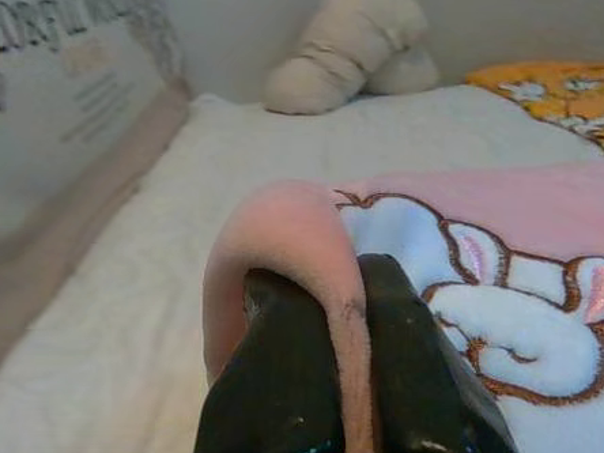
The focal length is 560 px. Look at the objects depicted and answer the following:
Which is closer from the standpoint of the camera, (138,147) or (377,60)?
(138,147)

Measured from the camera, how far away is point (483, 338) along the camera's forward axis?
102mm

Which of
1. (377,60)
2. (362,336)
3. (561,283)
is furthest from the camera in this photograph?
(377,60)

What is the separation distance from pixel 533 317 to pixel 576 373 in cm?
1.4

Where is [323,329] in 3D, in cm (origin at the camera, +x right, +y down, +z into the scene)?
(0.3, 1.3, 7.0)

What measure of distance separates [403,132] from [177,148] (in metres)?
0.438

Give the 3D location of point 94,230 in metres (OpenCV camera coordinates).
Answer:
(-0.288, 0.006, 0.766)

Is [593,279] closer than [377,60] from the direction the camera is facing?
Yes

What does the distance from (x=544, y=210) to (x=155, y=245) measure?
630 mm

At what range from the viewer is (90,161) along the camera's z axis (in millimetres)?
832

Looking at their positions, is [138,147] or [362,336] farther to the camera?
[138,147]

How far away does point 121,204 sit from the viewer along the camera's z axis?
2.776 feet

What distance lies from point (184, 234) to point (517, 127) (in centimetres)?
67.0

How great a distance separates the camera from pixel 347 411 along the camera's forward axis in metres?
0.062

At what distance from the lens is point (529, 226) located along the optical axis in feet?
0.435

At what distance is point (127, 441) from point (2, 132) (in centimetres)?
39.2

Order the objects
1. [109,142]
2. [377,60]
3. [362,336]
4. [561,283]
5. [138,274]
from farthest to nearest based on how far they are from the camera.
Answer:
[377,60] → [109,142] → [138,274] → [561,283] → [362,336]

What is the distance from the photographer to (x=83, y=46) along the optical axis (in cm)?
88.7

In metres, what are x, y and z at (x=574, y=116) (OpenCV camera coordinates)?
(0.529, -0.213, 1.079)

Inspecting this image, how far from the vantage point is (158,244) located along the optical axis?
0.721m

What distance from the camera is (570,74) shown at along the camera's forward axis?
1365 millimetres

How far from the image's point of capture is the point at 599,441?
0.282 ft

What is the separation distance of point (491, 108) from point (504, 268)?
45.71 inches
